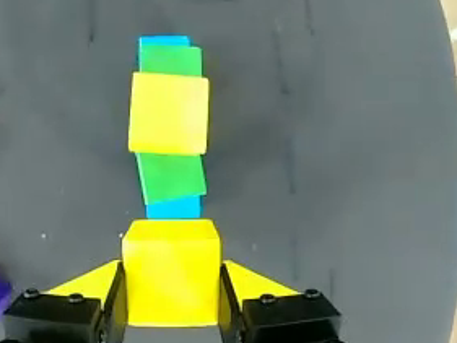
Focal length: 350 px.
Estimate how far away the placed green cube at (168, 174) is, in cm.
16.4
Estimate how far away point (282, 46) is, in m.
0.234
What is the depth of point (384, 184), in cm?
23.7
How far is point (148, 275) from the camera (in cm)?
9.7
